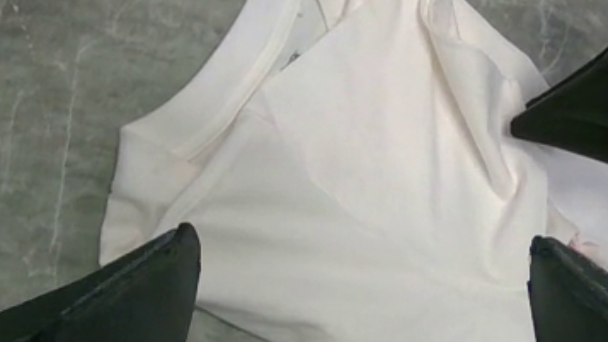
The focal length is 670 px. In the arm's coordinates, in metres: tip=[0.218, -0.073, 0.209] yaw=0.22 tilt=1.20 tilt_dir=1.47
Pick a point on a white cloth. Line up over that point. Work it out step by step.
White cloth: at (360, 194)
Spot straight below the gripper: (98, 273)
Offset right in the image ≈ 0.137 m
Offset up in the image ≈ 0.051 m
Image right, in the arm's axes = (cos(yaw), sin(yaw)) = (cos(0.22), sin(0.22)) = (0.976, 0.218)
Image up, in the arm's axes = (-sin(yaw), cos(yaw)) = (-0.218, 0.976)
Move = offset right * image right + offset up * image up = 0.137 * (0.976, 0.218) + 0.051 * (-0.218, 0.976) = (0.123, 0.080) m
New position = tip + move = (0.218, -0.073) + (0.123, 0.080) = (0.341, 0.007) m
Length of the move = sqrt(0.123^2 + 0.080^2) = 0.147 m
Lined up already (within 0.02 m)? 0.147 >= 0.02, so no
